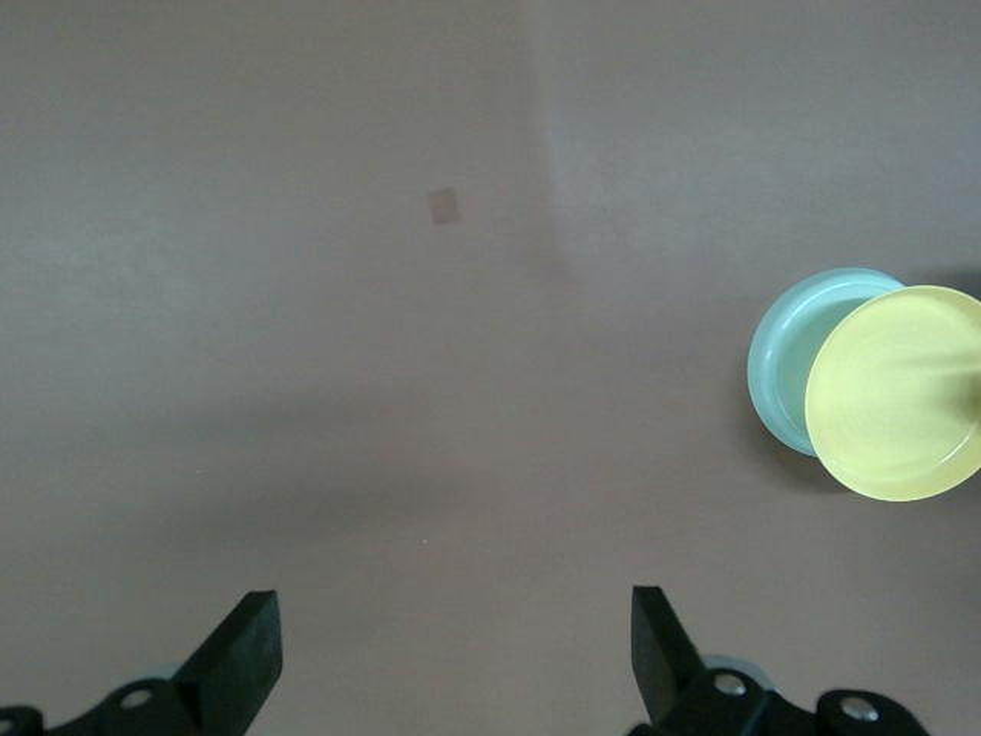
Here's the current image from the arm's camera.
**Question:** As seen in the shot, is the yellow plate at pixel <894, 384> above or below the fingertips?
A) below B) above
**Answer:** B

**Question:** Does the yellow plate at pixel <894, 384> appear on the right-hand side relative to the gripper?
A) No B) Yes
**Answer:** B

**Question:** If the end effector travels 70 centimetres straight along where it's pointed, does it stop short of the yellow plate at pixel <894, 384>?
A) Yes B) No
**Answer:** B

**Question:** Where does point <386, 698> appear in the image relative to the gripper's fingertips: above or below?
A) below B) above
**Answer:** A

